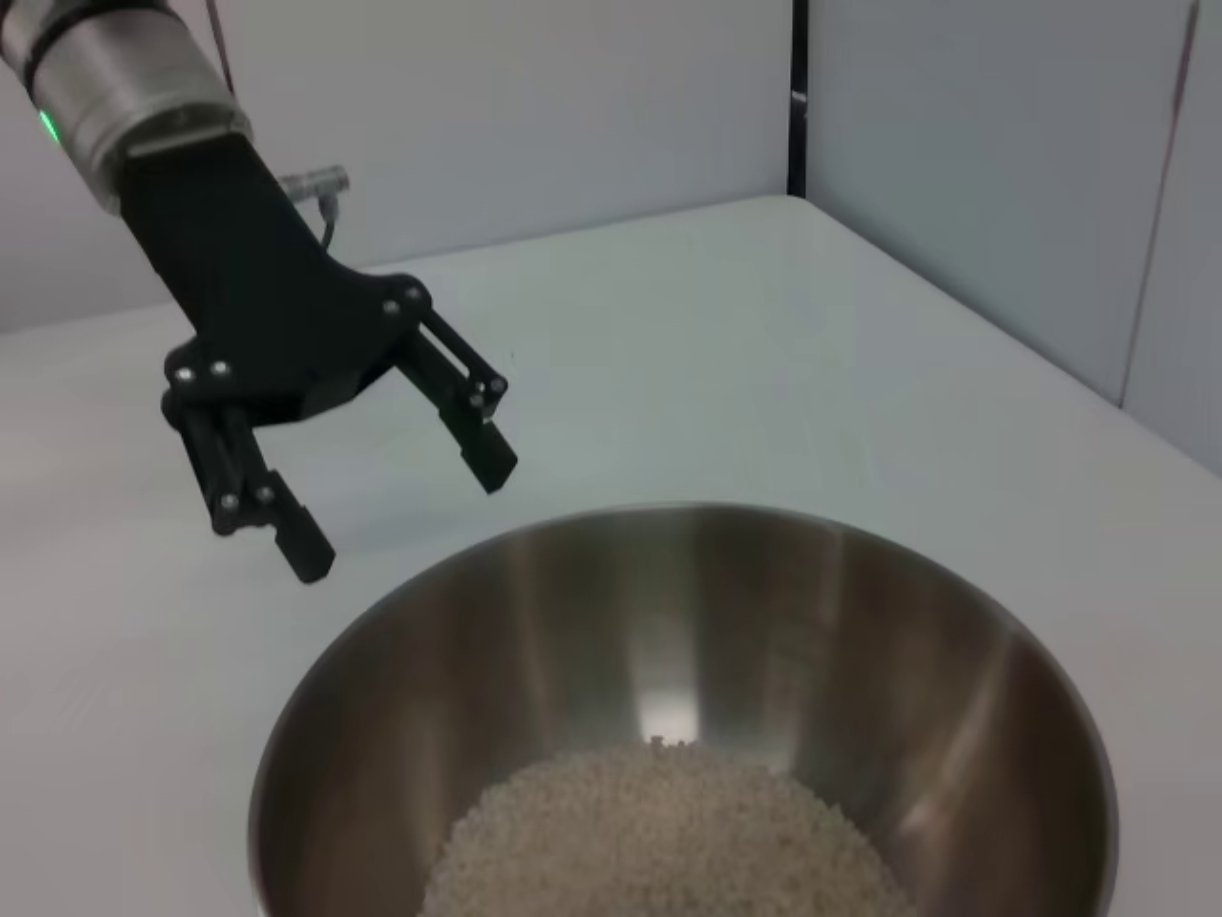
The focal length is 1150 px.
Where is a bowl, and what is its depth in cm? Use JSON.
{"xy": [795, 644], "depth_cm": 39.4}
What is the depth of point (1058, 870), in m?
0.29
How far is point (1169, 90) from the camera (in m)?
0.53
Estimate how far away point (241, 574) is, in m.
0.53
